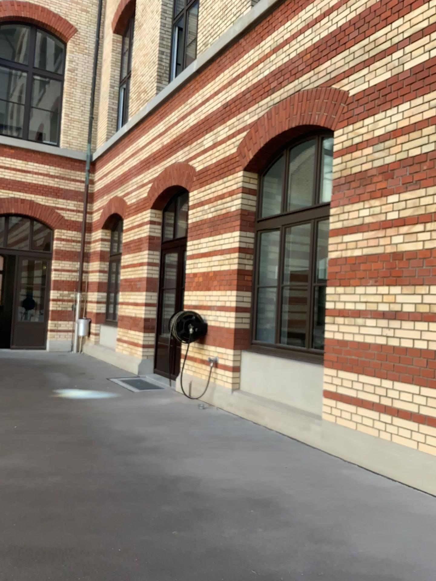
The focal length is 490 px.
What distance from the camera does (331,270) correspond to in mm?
4797

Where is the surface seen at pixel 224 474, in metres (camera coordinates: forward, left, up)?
(3.93, -0.05, -1.49)

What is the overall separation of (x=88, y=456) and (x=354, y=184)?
344 centimetres

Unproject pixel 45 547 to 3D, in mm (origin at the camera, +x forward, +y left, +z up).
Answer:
(2738, 972, -1447)

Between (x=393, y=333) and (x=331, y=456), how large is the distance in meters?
1.30

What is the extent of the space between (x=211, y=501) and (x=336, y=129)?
11.9ft

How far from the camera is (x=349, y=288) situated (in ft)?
15.0

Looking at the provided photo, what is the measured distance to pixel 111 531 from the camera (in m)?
2.93

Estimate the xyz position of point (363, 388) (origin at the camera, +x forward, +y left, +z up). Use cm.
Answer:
(432, -128, -88)

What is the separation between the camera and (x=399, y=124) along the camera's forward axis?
4.15 metres

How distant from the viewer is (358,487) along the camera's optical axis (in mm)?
3689

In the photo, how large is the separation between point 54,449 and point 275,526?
2.25 metres

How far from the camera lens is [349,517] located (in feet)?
10.4

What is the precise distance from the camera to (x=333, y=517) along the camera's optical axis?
3178mm

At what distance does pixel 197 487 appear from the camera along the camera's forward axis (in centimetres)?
362

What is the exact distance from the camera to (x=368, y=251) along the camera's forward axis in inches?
173
